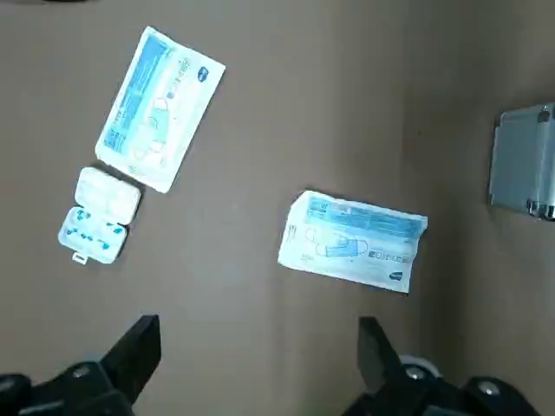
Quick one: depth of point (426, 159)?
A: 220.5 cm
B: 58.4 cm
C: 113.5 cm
B: 58.4 cm
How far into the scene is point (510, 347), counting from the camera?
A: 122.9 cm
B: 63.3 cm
B: 63.3 cm
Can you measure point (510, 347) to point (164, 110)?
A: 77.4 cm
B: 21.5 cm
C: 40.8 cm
A: 77.4 cm
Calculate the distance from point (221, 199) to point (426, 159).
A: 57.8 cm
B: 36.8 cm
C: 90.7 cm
B: 36.8 cm
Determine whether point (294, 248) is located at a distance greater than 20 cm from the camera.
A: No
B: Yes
B: Yes
